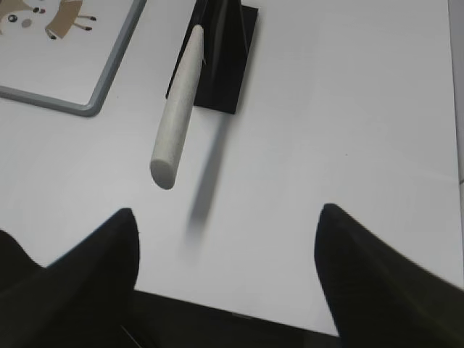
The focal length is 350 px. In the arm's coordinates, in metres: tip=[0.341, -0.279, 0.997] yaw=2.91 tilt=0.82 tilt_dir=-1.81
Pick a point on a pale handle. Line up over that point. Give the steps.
Pale handle: at (172, 128)
Spot straight below the gripper: (225, 280)
Gap right in the picture ~ -0.036 m
Gap up in the picture ~ 0.093 m
Picture right, in the arm's axes = (cos(yaw), sin(yaw)) = (cos(2.91), sin(2.91)) = (-0.973, 0.230)
Picture up, in the arm's axes = (-sin(yaw), cos(yaw)) = (-0.230, -0.973)
Move = gap right * picture right + gap up * picture up = -0.036 * (-0.973, 0.230) + 0.093 * (-0.230, -0.973) = (0.014, -0.099) m
New position = tip + move = (0.341, -0.279) + (0.014, -0.099) = (0.355, -0.378) m
Distance to move = sqrt(0.014**2 + (-0.099)**2) = 0.100 m
Lined up before the move (within 0.02 m)? 0.100 >= 0.02, so no
